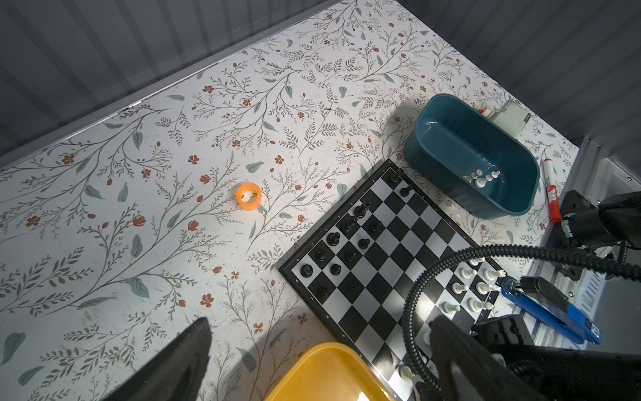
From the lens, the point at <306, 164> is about 0.416 m away.
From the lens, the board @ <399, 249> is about 0.374 m away.
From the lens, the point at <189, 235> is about 0.338 m away.
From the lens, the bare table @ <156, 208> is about 0.342 m away.
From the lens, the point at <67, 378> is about 0.260 m away.
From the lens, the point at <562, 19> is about 0.512 m away.
